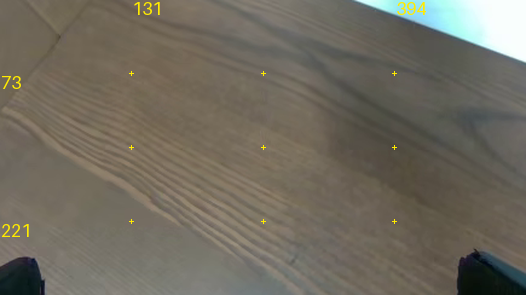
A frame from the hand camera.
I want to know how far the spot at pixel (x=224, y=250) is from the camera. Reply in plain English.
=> 16.5 inches.
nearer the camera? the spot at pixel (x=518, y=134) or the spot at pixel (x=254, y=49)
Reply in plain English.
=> I'd say the spot at pixel (x=518, y=134).
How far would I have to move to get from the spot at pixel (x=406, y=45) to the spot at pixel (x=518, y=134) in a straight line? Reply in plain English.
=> Around 6.3 inches.
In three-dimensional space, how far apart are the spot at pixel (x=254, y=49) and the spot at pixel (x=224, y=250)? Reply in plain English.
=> About 9.9 inches.
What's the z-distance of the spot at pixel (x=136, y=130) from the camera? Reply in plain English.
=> 18.9 inches.
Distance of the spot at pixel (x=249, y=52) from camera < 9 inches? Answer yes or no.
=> no
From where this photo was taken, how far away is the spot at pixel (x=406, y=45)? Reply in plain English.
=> The camera is 18.9 inches from the spot at pixel (x=406, y=45).
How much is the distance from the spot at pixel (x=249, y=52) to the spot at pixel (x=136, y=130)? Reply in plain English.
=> About 6.8 inches, straight-line.
